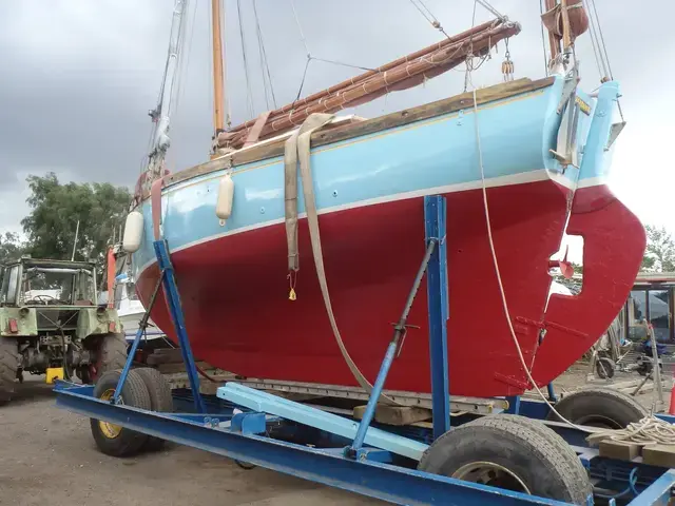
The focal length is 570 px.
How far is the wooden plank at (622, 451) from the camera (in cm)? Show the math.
Edges: (599, 448), (640, 452)
Physical size ≈ 20.1 cm
Apparent size = sqrt((640 - 599)^2 + (452 - 448)^2) = 41 px
Depth = focal length * physical size / apparent size = 570 * 20.1 / 41 = 279.4 cm
